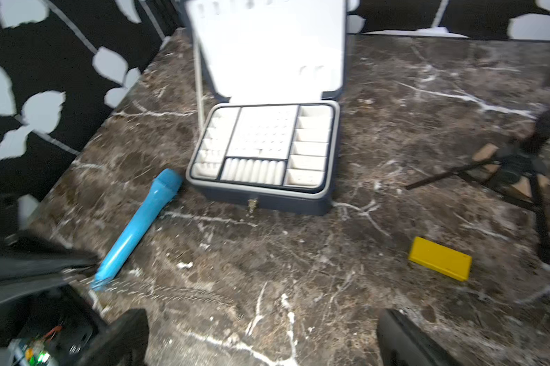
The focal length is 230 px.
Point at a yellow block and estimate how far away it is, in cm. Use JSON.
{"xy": [440, 258], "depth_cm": 29.5}
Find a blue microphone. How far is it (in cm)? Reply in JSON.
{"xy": [140, 226], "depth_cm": 43.5}
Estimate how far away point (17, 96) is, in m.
0.532
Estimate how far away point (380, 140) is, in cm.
39.9
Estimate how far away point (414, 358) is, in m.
0.071
